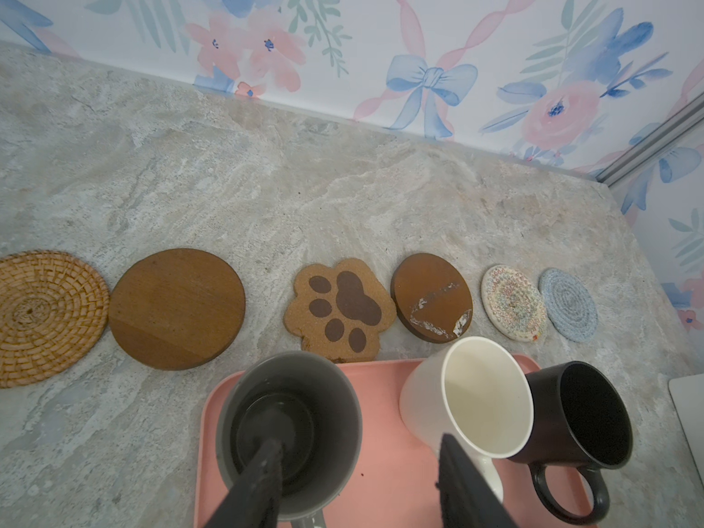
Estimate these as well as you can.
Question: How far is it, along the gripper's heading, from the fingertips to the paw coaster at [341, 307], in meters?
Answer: Roughly 0.22 meters.

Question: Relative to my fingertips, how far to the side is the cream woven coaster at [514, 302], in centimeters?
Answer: 21 centimeters right.

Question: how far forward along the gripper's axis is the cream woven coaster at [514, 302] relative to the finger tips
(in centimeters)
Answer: Roughly 28 centimeters.

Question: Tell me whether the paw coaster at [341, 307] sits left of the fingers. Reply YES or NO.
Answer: YES.

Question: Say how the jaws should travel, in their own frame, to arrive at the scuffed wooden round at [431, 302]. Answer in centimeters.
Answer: 9 centimeters right, 10 centimeters down, 24 centimeters forward.

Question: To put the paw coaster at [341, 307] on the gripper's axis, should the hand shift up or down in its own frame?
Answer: Down.

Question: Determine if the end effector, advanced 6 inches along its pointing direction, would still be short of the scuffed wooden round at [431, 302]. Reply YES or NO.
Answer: YES.

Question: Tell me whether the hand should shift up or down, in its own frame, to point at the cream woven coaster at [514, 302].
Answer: Down.

